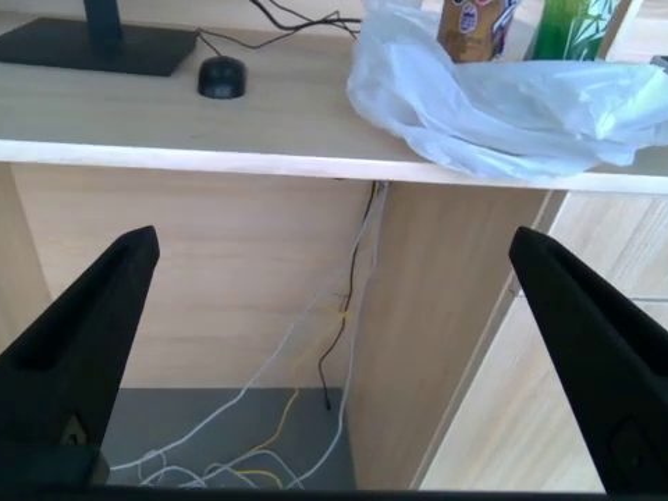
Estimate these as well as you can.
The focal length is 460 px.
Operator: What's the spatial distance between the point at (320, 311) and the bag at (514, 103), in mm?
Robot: ~795 mm
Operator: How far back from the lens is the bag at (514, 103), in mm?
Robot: ~348 mm
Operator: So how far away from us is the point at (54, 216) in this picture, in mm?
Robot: ~864 mm
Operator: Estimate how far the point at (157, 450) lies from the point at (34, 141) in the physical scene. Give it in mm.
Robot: ~930 mm
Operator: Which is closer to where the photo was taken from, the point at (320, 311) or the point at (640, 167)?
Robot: the point at (640, 167)
